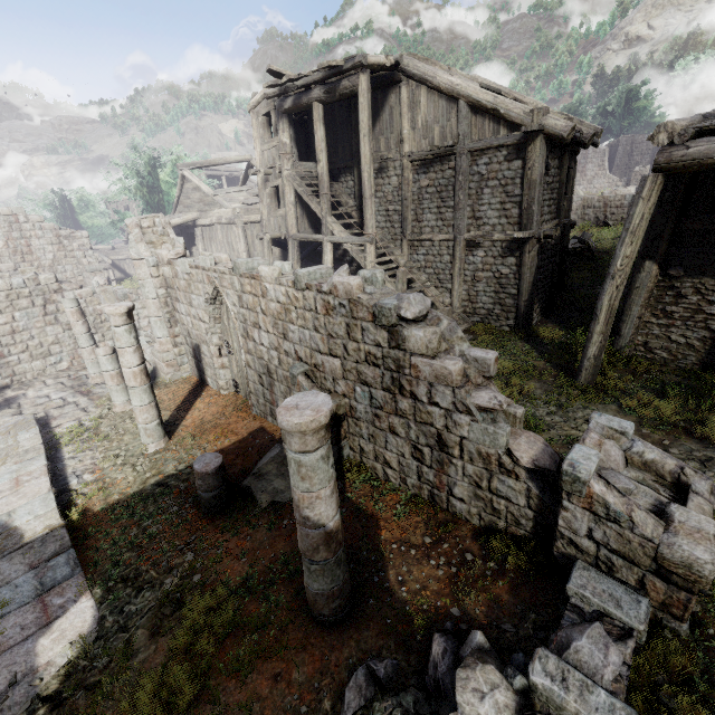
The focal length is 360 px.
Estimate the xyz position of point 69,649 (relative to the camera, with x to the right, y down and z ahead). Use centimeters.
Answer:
(-400, 406, 496)

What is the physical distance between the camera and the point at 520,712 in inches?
126

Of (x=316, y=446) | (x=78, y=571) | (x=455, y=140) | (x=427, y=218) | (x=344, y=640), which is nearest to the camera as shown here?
(x=316, y=446)

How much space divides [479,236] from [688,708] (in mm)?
12122

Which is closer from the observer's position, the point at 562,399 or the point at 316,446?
the point at 316,446

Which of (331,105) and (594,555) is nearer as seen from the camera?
(594,555)

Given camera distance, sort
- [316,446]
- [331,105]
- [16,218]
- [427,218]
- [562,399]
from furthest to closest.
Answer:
[16,218], [331,105], [427,218], [562,399], [316,446]

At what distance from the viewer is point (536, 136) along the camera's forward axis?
10.6m

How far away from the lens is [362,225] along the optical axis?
15906 millimetres

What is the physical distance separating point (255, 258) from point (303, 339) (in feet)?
9.26

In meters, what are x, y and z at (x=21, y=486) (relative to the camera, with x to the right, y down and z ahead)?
(-7.57, 2.91, 8.06)

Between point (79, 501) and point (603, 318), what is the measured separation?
1272cm

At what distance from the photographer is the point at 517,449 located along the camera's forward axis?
5.06 meters

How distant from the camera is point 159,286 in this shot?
40.3 ft

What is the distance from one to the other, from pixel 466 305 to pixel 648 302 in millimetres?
5671

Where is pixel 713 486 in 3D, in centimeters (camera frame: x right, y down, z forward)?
(423, 153, 425)

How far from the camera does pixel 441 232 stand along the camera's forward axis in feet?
44.7

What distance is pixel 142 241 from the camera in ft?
40.3

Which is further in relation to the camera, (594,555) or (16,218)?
(16,218)

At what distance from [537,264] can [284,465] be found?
405 inches

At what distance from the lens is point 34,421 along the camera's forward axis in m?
11.0

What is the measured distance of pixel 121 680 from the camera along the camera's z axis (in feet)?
14.5

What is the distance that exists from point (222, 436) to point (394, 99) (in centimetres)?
1333
